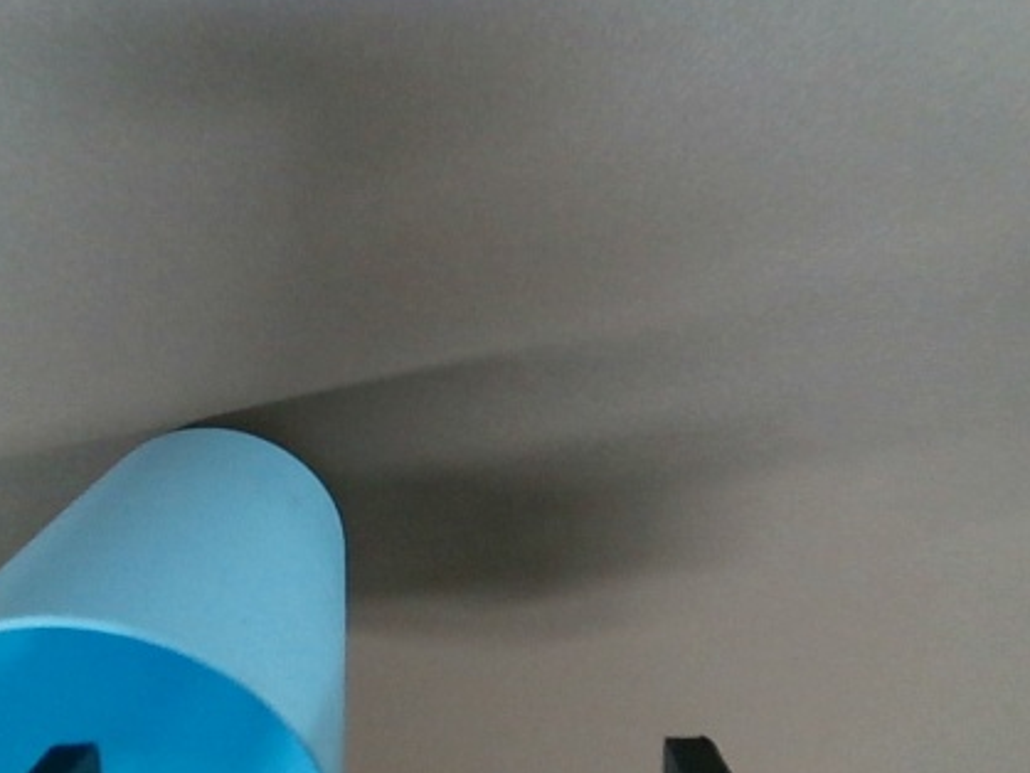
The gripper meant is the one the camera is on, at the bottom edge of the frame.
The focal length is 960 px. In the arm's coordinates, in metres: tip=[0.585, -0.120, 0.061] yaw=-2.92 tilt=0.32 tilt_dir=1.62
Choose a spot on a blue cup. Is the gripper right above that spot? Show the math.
Blue cup: pixel (166, 628)
Where the gripper would land: (415, 541)
Gap right in the picture ≈ -0.030 m
Gap up in the picture ≈ 0.033 m (measured in the arm's xy plane; from this camera angle, the point appears below the landing spot)
Picture right, in the arm's axes = (cos(yaw), sin(yaw)) = (cos(-2.92), sin(-2.92)) = (-0.976, -0.220)
Picture up, in the arm's axes = (-sin(yaw), cos(yaw)) = (0.220, -0.976)
Move = gap right * picture right + gap up * picture up = -0.030 * (-0.976, -0.220) + 0.033 * (0.220, -0.976) = (0.037, -0.026) m
Target = tip + move = (0.585, -0.120) + (0.037, -0.026) = (0.622, -0.146) m
Length of the move = sqrt(0.037^2 + (-0.026)^2) = 0.045 m
Lined up (within 0.02 m)? 0.045 >= 0.02, so no
